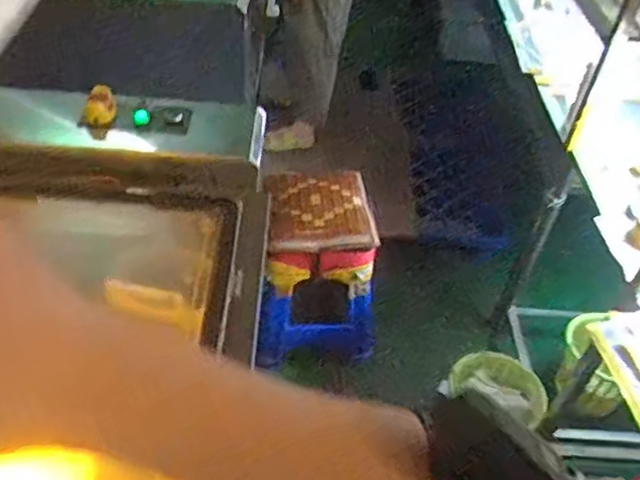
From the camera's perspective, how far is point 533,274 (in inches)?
75.11

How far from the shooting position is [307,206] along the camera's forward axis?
1.789m

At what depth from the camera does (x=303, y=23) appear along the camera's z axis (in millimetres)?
2332

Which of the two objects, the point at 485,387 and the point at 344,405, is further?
the point at 485,387

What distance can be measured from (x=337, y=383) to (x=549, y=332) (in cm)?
68.5

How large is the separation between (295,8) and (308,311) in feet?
3.623

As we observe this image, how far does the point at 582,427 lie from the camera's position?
1.877 m

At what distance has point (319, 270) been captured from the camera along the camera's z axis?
184.2 cm

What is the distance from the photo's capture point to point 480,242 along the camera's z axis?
7.330 feet

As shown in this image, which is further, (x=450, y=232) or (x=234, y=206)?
(x=450, y=232)

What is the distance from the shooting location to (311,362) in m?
1.963

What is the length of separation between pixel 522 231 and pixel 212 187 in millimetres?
1174

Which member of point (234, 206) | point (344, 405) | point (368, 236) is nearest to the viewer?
point (344, 405)

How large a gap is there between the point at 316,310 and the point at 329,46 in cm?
95.1

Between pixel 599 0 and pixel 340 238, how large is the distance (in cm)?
85.6

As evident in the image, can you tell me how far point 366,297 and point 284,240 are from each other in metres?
0.355

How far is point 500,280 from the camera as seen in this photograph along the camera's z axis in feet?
6.936

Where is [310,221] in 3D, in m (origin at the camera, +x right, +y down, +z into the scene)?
(-0.026, -0.052, 1.777)

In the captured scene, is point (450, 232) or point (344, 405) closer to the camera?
point (344, 405)

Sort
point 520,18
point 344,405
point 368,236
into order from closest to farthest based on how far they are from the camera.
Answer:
point 344,405 → point 368,236 → point 520,18

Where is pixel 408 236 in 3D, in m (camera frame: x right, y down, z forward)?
(0.404, -0.015, 2.962)

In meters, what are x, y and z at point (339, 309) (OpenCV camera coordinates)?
(0.060, 0.209, 1.959)

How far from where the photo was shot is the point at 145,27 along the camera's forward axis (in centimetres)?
195.2
